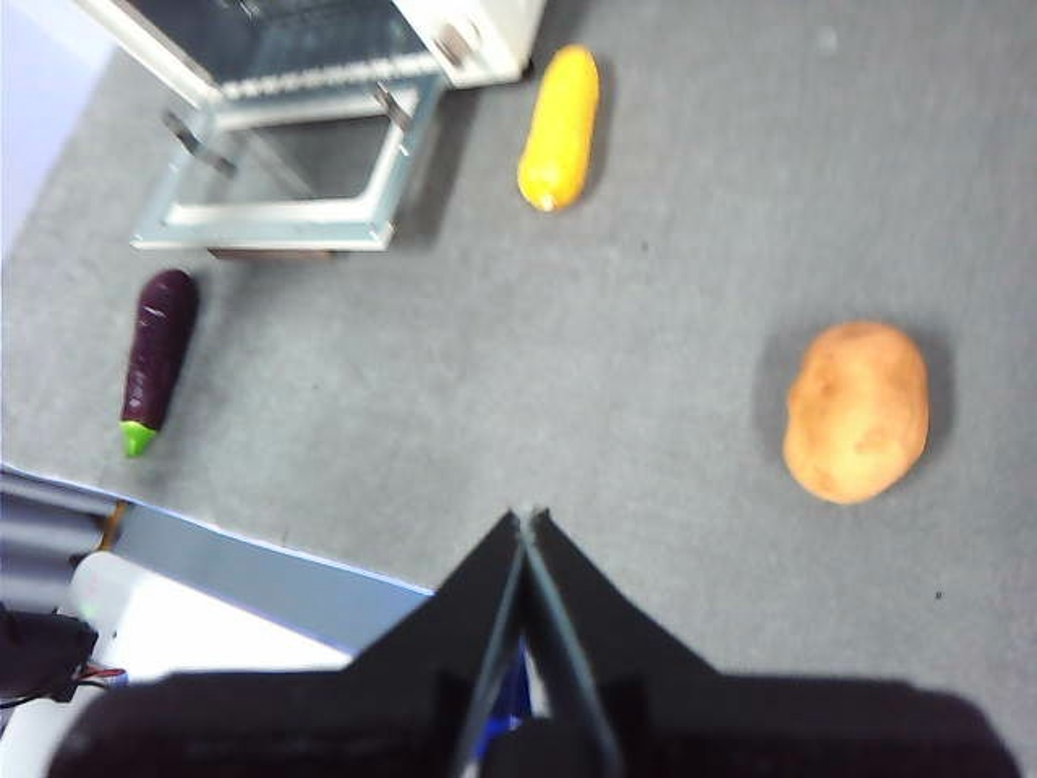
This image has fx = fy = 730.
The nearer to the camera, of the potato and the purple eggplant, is the potato.
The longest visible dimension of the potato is 9cm.
